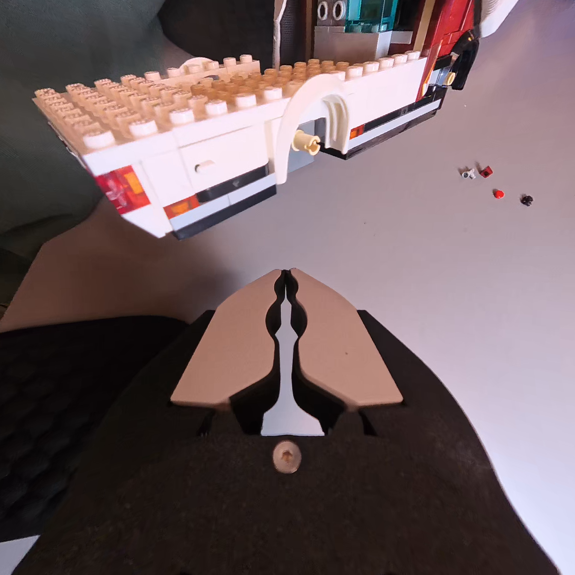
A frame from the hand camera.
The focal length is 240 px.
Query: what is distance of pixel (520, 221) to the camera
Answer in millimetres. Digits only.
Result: 243
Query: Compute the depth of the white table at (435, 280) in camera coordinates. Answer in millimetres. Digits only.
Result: 221
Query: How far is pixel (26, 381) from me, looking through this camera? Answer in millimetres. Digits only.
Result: 158
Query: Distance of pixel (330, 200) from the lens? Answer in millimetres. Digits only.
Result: 230
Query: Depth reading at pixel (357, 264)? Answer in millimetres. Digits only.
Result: 218
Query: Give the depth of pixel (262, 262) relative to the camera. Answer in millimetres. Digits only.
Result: 211
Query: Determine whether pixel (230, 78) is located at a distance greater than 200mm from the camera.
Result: No
